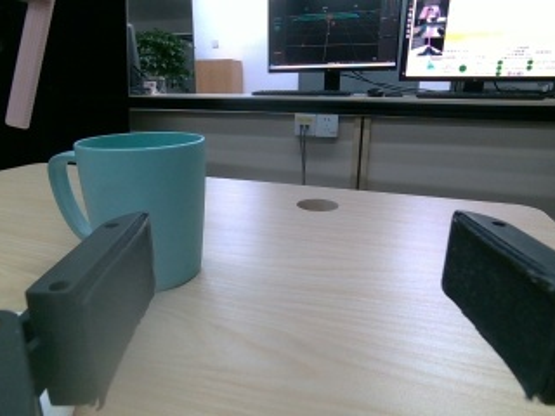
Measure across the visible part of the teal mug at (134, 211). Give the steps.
Real size ≈ 10.5 cm
Opposite edges: (61, 211), (203, 211)
Apparent size = 203 − 61 = 142 px
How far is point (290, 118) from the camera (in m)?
1.468
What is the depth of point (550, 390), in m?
0.066
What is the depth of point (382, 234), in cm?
36.1
